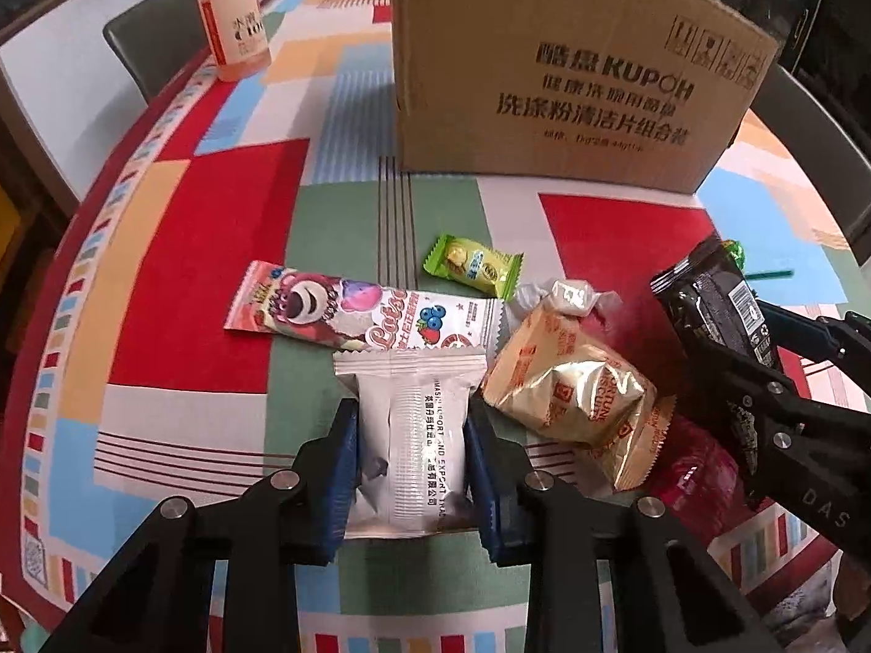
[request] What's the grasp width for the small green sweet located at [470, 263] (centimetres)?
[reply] 2.2 centimetres
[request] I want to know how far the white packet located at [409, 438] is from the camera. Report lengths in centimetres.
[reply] 10.0 centimetres
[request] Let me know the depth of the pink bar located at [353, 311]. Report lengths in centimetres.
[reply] 16.2 centimetres
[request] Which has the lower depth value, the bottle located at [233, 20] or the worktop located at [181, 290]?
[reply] the worktop
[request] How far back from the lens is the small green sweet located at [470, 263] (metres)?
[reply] 0.172 metres
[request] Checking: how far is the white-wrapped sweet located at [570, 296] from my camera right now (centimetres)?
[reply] 16.9 centimetres
